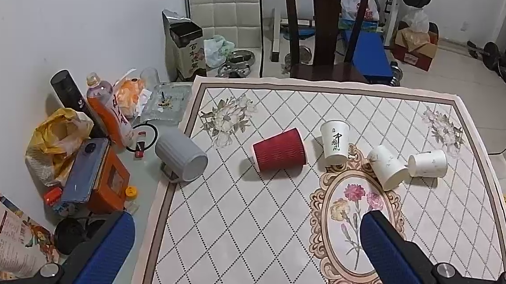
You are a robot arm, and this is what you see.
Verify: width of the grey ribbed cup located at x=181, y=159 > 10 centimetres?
No
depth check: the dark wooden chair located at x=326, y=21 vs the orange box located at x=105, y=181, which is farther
The dark wooden chair lies farther out.
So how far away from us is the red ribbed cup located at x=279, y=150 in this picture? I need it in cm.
It's roughly 56.6 centimetres from the lens.
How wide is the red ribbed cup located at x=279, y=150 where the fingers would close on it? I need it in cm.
Around 10.5 centimetres, I'd say.
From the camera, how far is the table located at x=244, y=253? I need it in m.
0.491 metres or so.
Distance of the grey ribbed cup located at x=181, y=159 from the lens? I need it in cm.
Somewhere near 55.9 centimetres.
